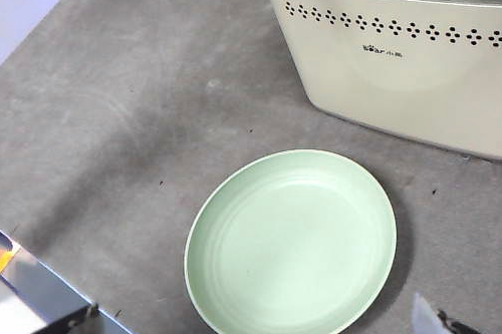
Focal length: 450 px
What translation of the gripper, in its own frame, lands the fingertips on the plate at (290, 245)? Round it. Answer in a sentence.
It's 3cm right, 10cm down and 27cm forward.
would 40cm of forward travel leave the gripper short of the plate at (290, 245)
no
